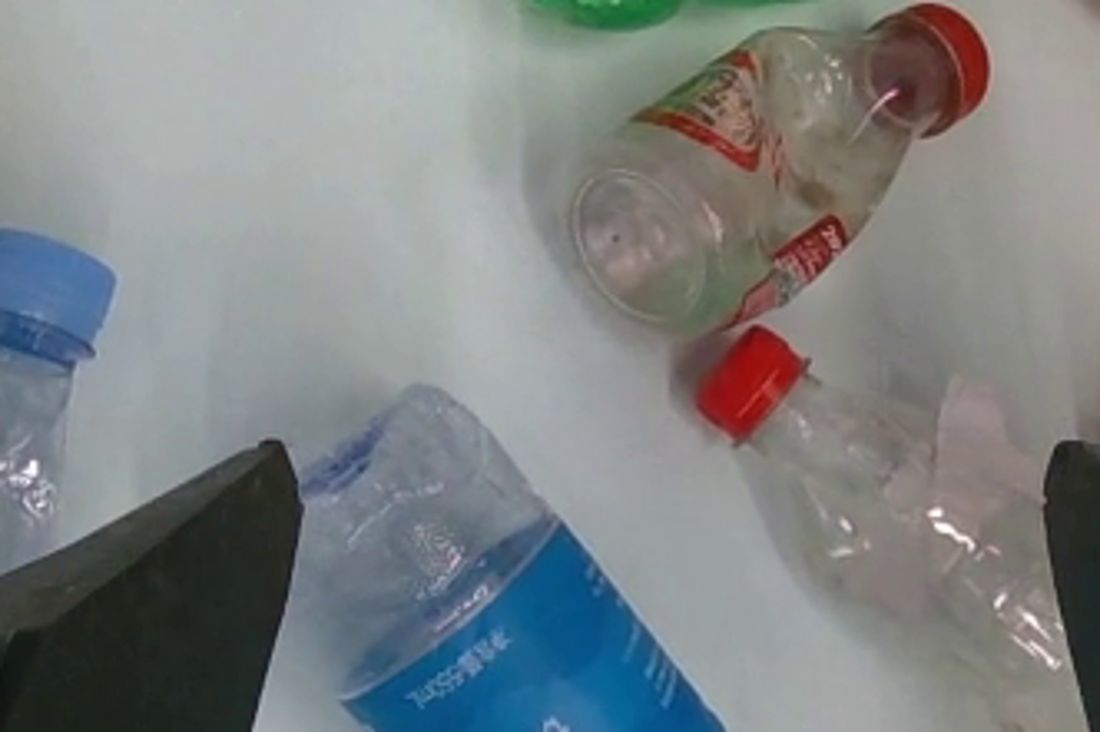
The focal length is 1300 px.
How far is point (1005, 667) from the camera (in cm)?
39.6
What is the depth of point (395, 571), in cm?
26.8
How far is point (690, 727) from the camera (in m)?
0.29
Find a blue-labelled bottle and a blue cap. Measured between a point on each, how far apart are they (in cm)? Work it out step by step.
Blue-labelled bottle: at (525, 700), depth ≈ 26.8 cm
Blue cap: at (11, 269), depth ≈ 27.1 cm
Gap across the image ≈ 14.1 cm
Depth gap = 27.1 − 26.8 = 0.3 cm
Distance = √(gap across the image² + depth gap²) = √(14.1² + 0.3²) = 14.1 cm
